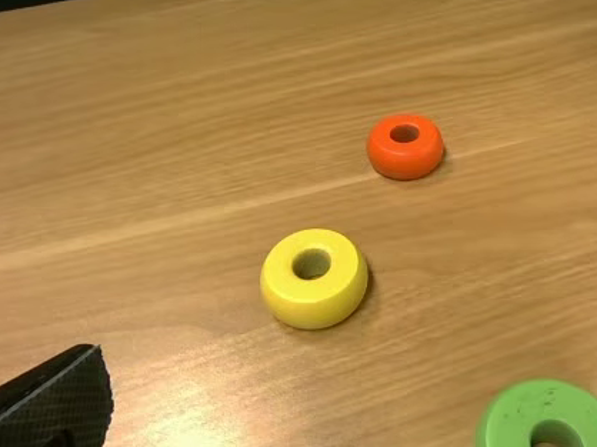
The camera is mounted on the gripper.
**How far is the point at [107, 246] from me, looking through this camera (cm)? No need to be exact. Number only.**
31

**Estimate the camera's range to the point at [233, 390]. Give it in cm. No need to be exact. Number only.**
24

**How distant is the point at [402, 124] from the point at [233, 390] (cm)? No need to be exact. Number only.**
17

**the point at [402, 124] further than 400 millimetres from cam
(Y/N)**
N.

